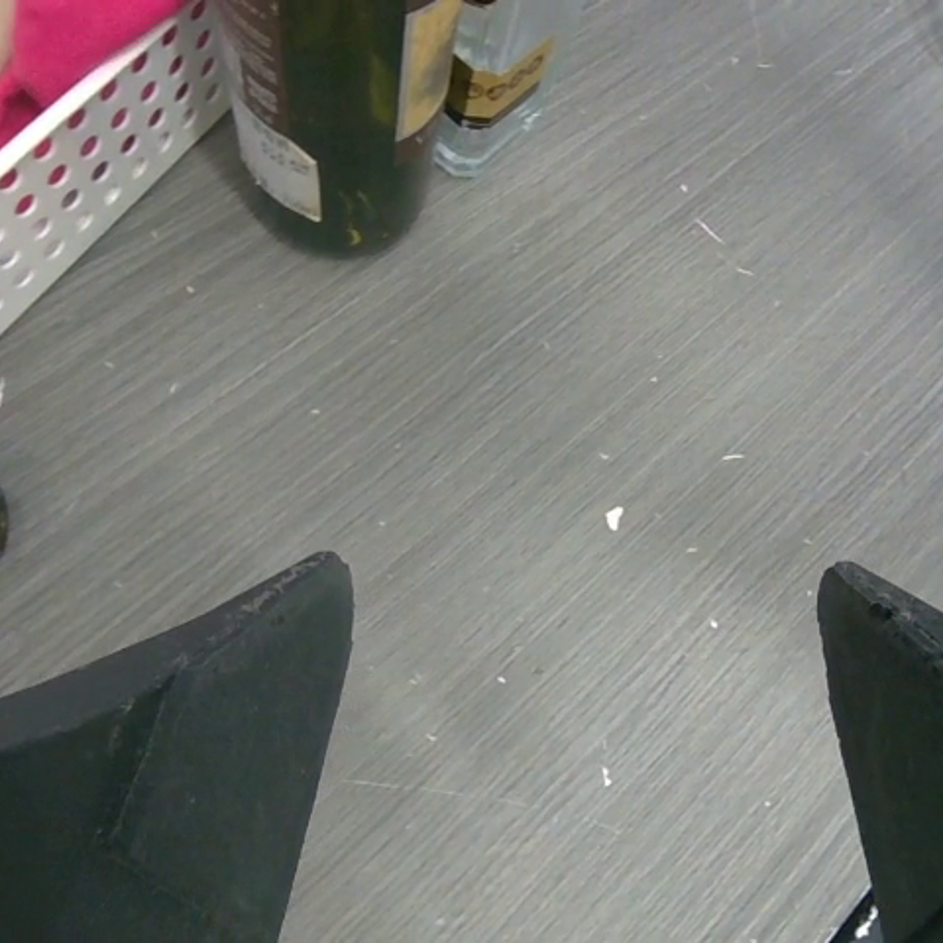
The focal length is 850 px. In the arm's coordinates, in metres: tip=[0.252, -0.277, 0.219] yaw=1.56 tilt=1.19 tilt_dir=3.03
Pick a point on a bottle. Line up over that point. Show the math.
Bottle: at (338, 63)
Spot straight below the gripper: (454, 671)
Gap right in the picture ~ -0.057 m
Gap up in the picture ~ 0.160 m
Picture right, in the arm's axes = (cos(yaw), sin(yaw)) = (cos(1.56), sin(1.56)) = (0.011, 1.000)
Picture up, in the arm's axes = (-sin(yaw), cos(yaw)) = (-1.000, 0.011)
Move = gap right * picture right + gap up * picture up = -0.057 * (0.011, 1.000) + 0.160 * (-1.000, 0.011) = (-0.161, -0.055) m
New position = tip + move = (0.252, -0.277) + (-0.161, -0.055) = (0.091, -0.332) m
Length of the move = sqrt((-0.161)**2 + (-0.055)**2) = 0.170 m
Lined up already (within 0.02 m)? 0.170 >= 0.02, so no
